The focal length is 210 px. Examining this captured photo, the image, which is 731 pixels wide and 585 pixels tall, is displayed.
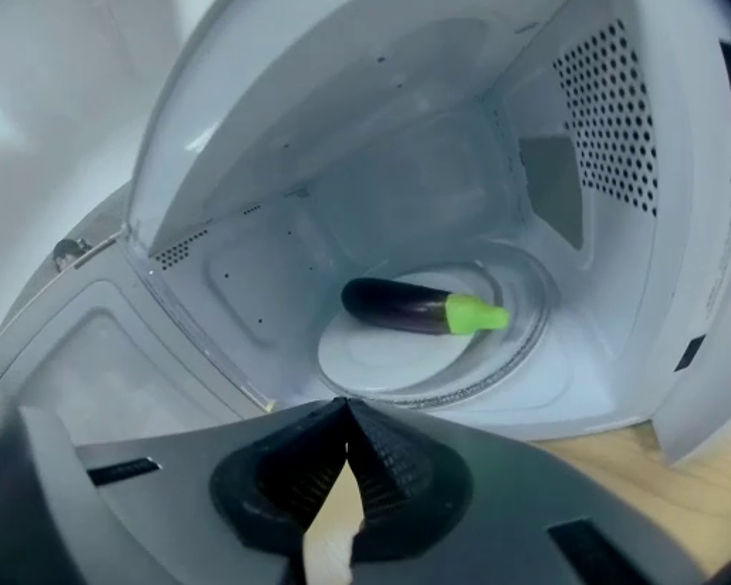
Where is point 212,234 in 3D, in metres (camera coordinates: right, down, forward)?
(-0.153, -0.058, 0.180)

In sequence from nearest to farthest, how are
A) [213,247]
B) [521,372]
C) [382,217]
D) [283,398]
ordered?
[521,372] < [213,247] < [283,398] < [382,217]

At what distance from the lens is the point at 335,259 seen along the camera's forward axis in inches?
14.65

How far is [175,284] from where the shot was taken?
14.9 centimetres

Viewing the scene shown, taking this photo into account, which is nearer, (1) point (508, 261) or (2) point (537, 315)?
(2) point (537, 315)

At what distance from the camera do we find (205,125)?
5.5 centimetres

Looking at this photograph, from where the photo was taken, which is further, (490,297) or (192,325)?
(490,297)

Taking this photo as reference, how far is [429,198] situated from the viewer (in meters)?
0.280

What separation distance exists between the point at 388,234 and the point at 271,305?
0.205 meters

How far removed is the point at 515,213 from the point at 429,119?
0.159 metres

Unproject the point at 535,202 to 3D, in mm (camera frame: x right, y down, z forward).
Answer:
(175, -90, 180)

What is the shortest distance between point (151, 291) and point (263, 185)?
0.509 ft

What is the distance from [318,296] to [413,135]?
260 mm

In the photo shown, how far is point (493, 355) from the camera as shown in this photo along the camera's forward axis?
0.508ft

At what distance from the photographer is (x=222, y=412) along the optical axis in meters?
0.172

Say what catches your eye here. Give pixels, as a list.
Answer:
- white turntable plate [372,348]
- dark purple eggplant [423,308]

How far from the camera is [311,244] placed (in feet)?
1.095

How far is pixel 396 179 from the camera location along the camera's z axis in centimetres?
27.5
